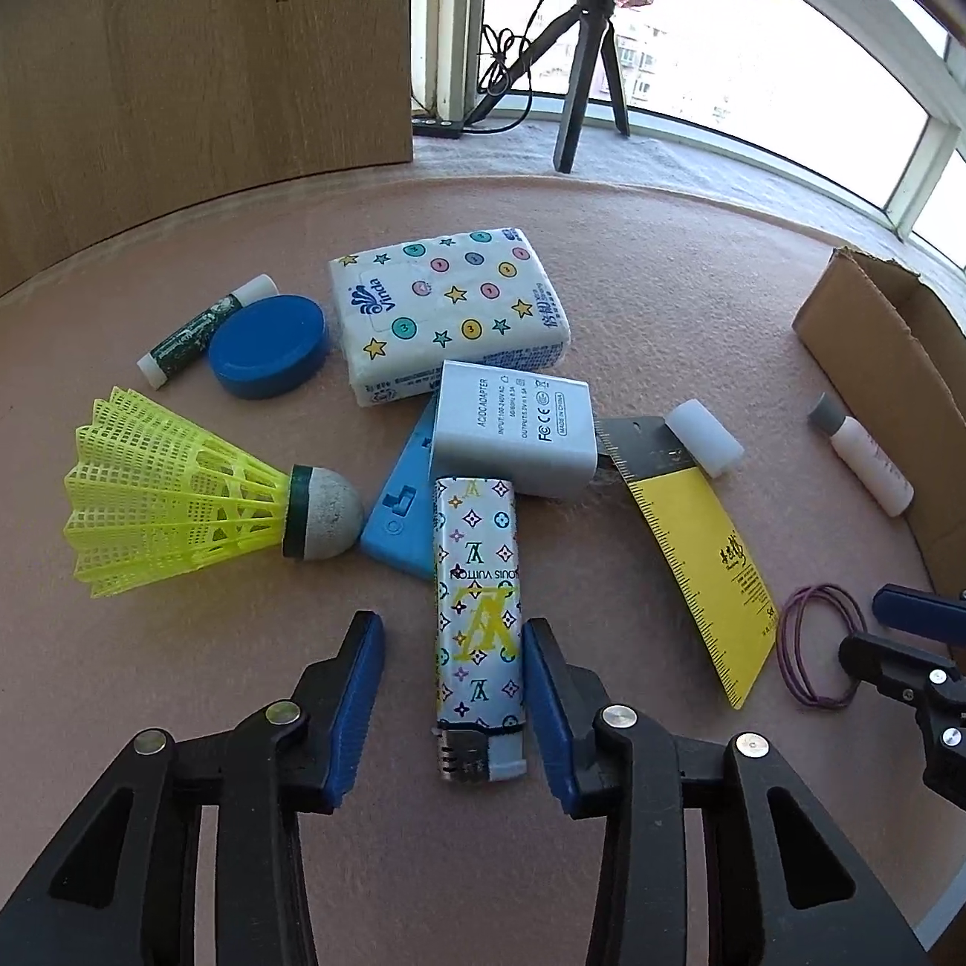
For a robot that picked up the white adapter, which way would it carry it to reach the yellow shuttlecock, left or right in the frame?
left
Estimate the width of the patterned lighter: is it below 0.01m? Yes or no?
no
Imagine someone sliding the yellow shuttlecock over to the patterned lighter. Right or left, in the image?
right
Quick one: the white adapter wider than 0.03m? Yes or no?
yes
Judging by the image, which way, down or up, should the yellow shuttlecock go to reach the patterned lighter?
down
